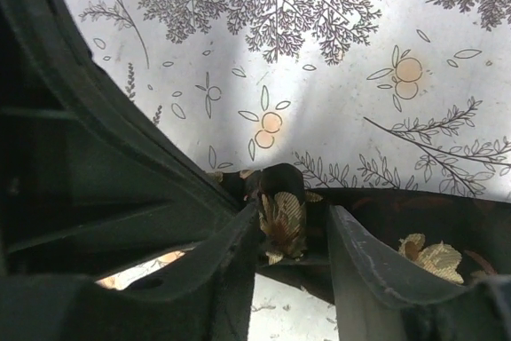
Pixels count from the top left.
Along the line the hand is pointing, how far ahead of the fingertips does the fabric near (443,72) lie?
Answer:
Around 41 millimeters.
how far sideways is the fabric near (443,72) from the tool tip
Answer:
Right by 57 millimeters.
